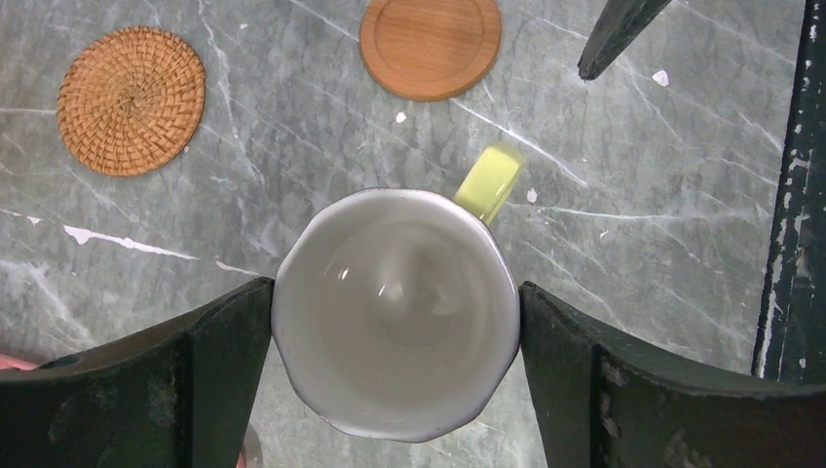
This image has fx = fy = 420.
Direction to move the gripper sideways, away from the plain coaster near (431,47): left.
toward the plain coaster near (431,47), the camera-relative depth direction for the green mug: farther
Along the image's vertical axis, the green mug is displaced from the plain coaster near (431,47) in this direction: down.
